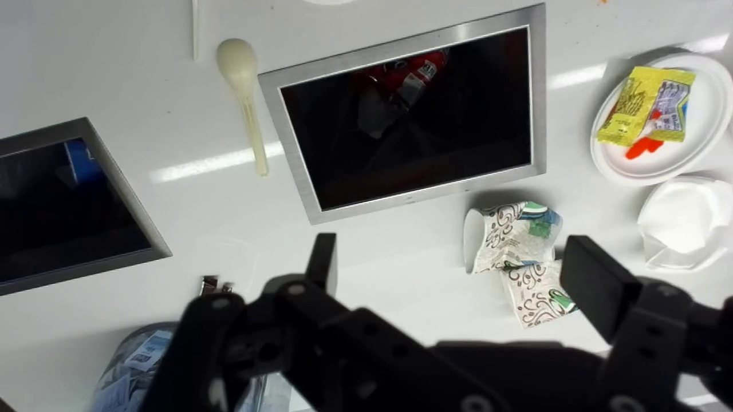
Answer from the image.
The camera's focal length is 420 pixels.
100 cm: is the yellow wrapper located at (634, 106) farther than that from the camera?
no
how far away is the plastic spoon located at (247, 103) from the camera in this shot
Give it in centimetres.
43.5
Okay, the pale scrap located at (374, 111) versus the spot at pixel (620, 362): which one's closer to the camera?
spot at pixel (620, 362)
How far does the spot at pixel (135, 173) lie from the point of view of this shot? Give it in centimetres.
47.3
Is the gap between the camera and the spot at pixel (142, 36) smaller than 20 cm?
no
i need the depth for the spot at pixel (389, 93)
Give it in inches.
17.4
